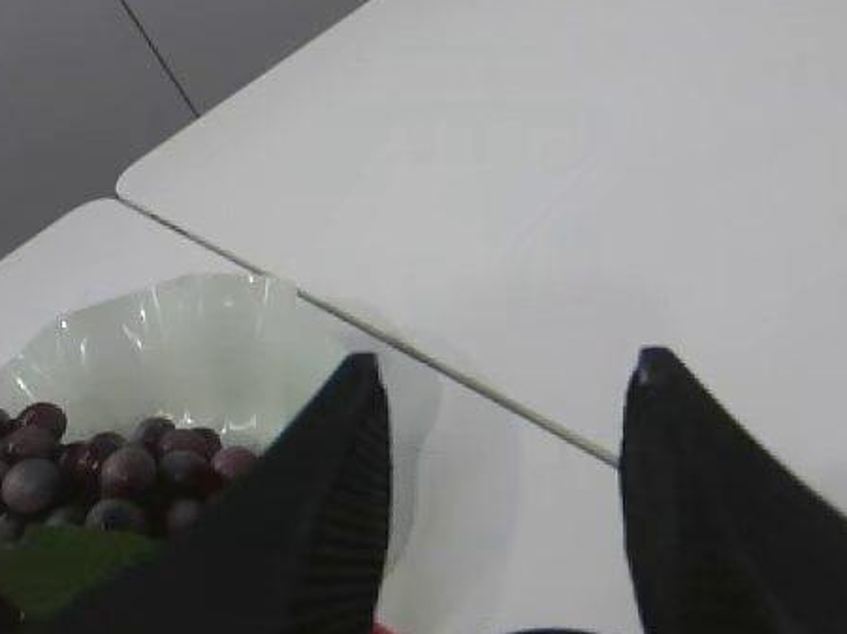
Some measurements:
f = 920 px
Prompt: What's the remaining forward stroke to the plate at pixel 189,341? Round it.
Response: 0.26 metres.

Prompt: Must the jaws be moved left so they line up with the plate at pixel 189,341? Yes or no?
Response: Yes.

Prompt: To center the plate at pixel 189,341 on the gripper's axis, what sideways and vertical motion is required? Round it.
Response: Left 0.14 metres, down 0.17 metres.

